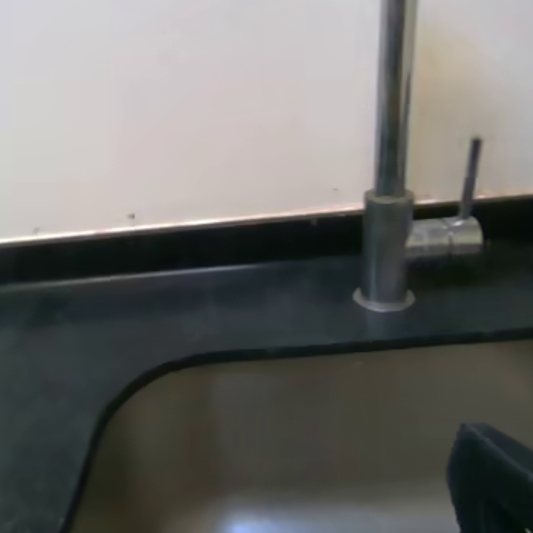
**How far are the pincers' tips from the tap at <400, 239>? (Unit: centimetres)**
34.1 centimetres away.

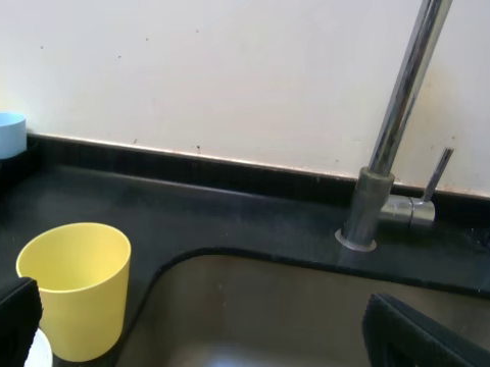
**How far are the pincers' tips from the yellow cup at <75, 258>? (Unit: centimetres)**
20.9 centimetres away.

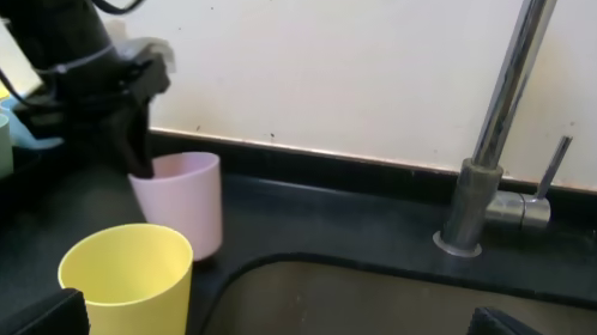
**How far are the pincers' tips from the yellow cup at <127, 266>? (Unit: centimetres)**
20.9 centimetres away.

